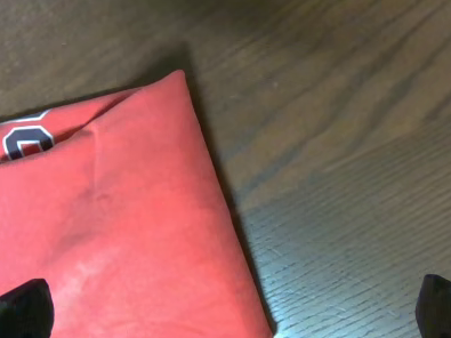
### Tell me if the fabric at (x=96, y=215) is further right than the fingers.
no

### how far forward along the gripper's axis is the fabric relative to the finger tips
about 9.8 cm

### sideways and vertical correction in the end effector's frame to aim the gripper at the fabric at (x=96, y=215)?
7.3 cm to the left; 3.2 cm down

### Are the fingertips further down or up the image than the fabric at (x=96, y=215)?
down

